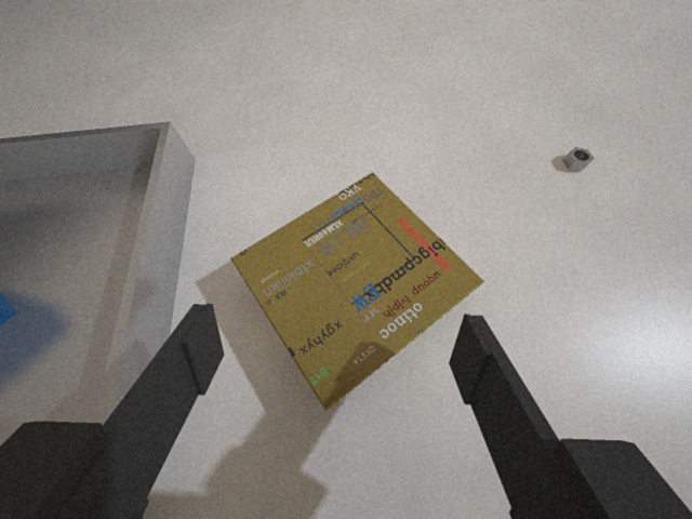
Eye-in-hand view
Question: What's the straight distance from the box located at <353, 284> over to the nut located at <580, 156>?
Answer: Approx. 17.3 centimeters

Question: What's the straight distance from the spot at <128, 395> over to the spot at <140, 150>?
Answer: Approx. 16.9 centimeters

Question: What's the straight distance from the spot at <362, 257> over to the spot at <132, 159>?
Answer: Approx. 16.3 centimeters

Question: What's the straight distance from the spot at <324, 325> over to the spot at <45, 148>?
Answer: Approx. 19.6 centimeters

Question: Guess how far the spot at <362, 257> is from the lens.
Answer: Approx. 13.1 centimeters

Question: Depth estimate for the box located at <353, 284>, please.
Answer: Approx. 12.5 centimeters

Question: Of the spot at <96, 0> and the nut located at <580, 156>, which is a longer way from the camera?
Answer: The spot at <96, 0>

